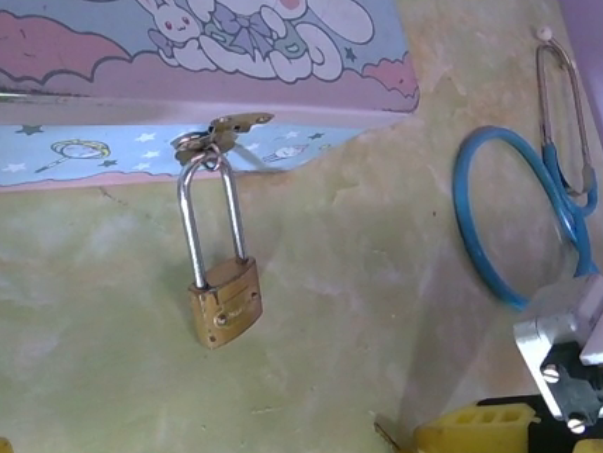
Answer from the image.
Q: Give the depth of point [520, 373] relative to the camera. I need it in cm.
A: 36.7 centimeters
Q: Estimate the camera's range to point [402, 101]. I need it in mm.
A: 215 millimeters
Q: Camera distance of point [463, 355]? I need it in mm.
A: 328 millimeters
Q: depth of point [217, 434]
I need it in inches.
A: 8.1 inches
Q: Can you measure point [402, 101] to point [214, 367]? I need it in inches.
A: 5.0 inches
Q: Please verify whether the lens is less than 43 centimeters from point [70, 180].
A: yep
